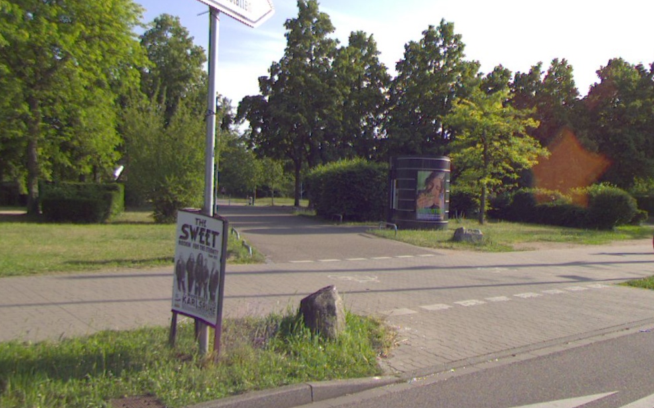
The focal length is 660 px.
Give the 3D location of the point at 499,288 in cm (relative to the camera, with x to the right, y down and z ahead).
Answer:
(273, 128, 1031)

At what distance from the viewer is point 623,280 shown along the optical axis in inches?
468

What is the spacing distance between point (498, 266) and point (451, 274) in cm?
192

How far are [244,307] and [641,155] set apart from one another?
1847 inches

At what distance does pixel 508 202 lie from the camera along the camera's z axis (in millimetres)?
39856

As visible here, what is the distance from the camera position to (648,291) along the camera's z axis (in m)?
10.8

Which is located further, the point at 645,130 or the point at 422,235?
the point at 645,130

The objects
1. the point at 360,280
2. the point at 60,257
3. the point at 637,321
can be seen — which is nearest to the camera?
the point at 637,321

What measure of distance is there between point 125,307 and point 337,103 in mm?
38828

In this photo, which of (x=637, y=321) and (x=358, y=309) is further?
(x=637, y=321)

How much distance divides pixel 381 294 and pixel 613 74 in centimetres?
4682

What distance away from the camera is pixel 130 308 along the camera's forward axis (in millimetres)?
7463

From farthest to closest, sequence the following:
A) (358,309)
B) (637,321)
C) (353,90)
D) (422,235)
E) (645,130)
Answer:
(645,130)
(353,90)
(422,235)
(637,321)
(358,309)

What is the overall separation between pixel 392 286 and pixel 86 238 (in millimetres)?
9155

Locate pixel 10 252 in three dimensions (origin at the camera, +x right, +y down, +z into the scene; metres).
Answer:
(-5.76, 0.86, 12.29)

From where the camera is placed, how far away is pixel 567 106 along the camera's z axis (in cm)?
5142

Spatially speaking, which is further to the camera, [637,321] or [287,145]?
[287,145]

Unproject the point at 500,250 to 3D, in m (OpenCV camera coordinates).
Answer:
(4.24, 1.10, 15.97)

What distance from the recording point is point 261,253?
13.1m

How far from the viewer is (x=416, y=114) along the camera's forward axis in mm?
52156

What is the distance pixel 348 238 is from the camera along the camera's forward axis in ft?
62.8

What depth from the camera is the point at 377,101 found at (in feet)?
151

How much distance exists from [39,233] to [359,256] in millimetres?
9129
